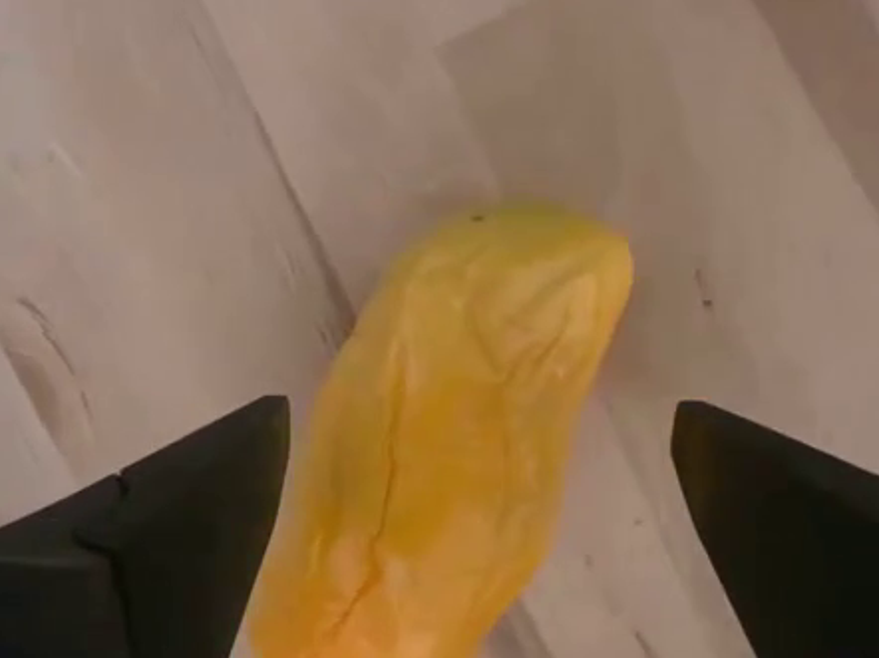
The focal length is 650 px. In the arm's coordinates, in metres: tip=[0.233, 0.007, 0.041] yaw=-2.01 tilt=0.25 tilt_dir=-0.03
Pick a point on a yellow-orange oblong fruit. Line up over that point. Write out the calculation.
Yellow-orange oblong fruit: at (408, 549)
Where the gripper would land: (495, 399)
Gap right in the image ≈ -0.016 m
Gap up in the image ≈ -0.027 m
Image right, in the arm's axes = (cos(yaw), sin(yaw)) = (cos(-2.01), sin(-2.01)) = (-0.425, -0.905)
Image up, in the arm's axes = (-sin(yaw), cos(yaw)) = (0.905, -0.425)
Move = gap right × image right + gap up × image up = -0.016 × (-0.425, -0.905) + (-0.027) × (0.905, -0.425) = (-0.018, 0.026) m
Goal = tip + move = (0.233, 0.007) + (-0.018, 0.026) = (0.215, 0.033) m
Length of the move = √((-0.018)² + 0.026²) = 0.032 m
Lined up before moving (within 0.02 m)? 0.032 ≥ 0.02, so no
